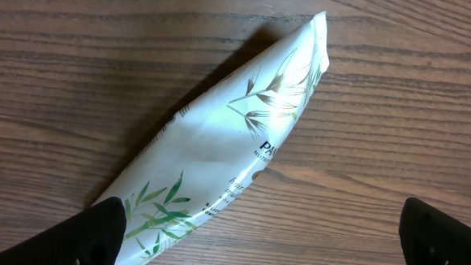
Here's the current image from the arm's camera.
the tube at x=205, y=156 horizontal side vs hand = left
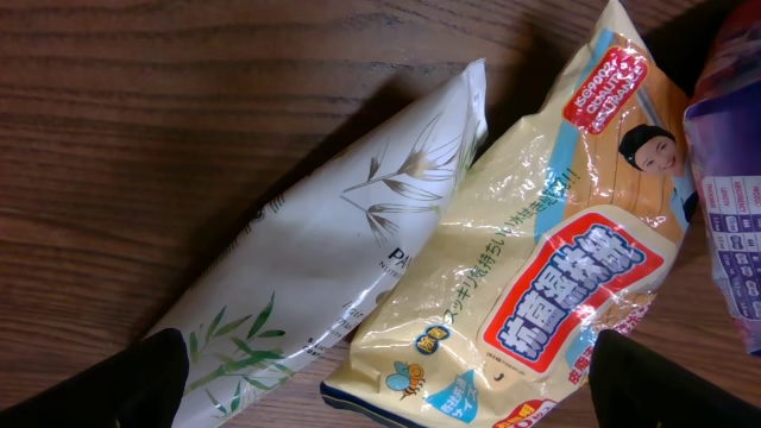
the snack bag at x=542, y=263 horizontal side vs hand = right
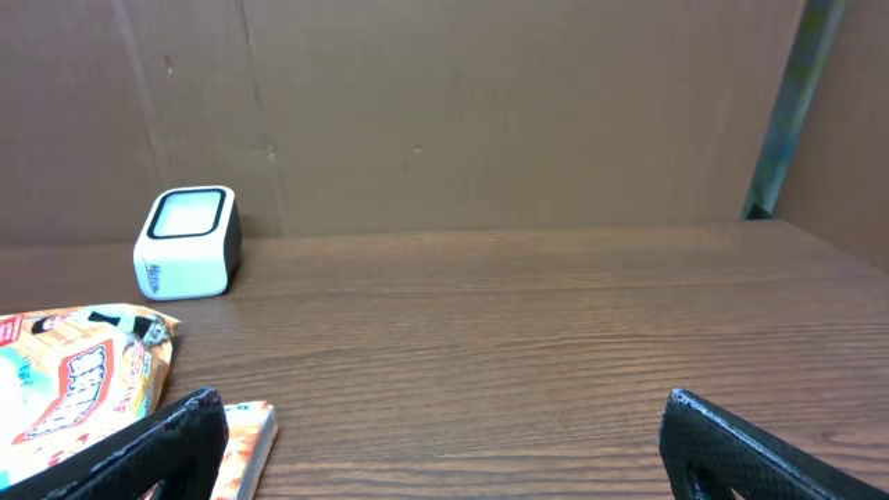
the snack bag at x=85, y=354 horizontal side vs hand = left
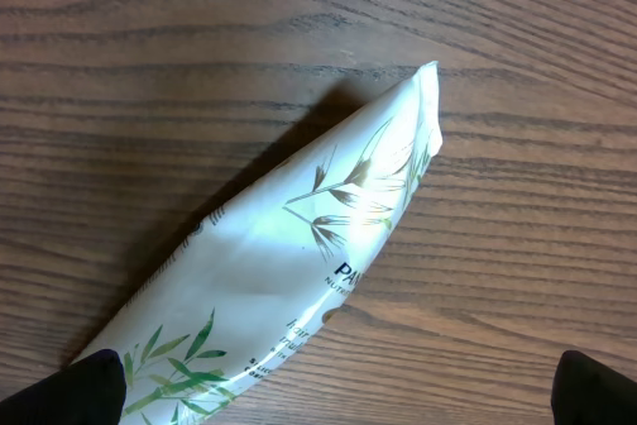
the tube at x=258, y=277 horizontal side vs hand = left
